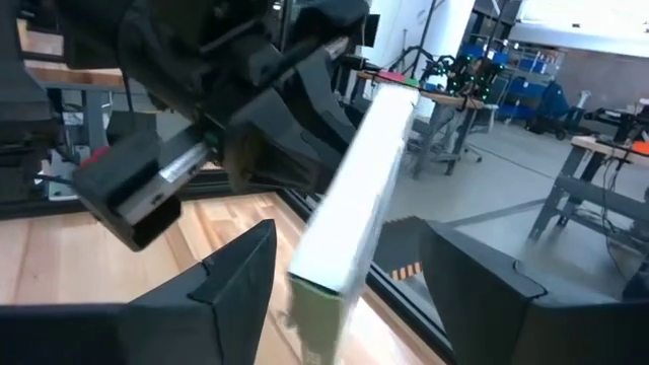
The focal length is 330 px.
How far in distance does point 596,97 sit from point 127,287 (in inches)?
250.88

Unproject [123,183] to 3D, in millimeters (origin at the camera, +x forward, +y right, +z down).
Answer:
(114, -69, 1)

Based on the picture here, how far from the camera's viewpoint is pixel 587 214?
97.41 inches

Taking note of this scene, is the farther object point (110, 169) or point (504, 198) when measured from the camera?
point (504, 198)

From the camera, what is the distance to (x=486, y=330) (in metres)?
0.072

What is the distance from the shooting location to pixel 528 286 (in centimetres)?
6.5

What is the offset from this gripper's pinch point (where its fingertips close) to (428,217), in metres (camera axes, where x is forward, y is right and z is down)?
(2.374, 0.785, 0.265)

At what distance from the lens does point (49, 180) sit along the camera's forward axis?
43.4 centimetres

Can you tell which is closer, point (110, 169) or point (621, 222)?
point (110, 169)

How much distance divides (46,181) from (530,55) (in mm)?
6312

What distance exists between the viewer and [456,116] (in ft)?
10.843

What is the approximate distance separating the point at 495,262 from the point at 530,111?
6.406 meters

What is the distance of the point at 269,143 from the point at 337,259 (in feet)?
0.267

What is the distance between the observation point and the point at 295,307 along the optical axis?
91 millimetres

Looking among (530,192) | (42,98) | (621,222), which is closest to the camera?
(42,98)

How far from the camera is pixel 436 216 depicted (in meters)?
2.523

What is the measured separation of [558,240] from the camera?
8.275ft

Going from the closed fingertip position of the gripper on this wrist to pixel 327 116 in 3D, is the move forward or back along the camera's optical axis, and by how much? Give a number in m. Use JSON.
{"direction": "forward", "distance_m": 0.056}

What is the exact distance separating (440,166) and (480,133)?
1847 millimetres

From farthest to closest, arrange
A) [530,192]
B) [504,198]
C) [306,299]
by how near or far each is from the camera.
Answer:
[530,192]
[504,198]
[306,299]

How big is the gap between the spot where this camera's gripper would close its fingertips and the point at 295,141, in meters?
0.061

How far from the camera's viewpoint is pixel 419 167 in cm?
340.5

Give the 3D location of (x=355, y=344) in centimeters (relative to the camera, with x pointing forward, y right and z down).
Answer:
(33.9, 3.4, 17.0)

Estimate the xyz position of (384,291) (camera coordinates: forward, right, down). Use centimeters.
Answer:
(40.6, 7.6, 13.8)

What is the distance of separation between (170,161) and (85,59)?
0.411ft

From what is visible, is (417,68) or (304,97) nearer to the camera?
(304,97)

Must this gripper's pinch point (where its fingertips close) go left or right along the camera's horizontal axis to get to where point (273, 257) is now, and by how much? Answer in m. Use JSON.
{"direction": "left", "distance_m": 0.025}
